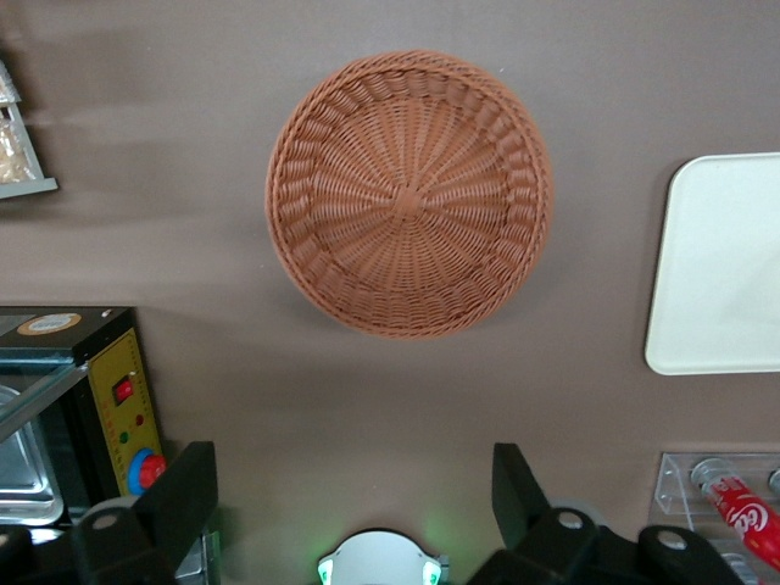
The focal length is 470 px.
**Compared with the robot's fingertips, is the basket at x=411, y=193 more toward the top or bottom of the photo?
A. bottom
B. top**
B.

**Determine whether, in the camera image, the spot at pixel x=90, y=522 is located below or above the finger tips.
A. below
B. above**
A.

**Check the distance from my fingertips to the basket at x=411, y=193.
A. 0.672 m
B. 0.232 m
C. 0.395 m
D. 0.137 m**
C.

